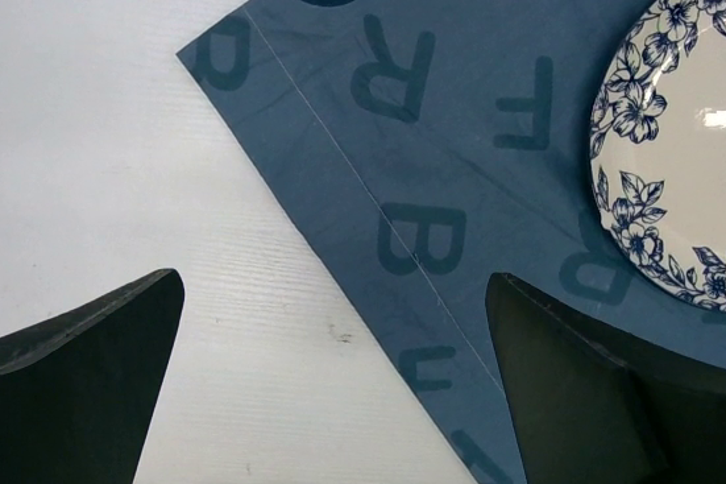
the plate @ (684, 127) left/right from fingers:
Right: 20.6 cm.
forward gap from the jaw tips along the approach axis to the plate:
16.1 cm.
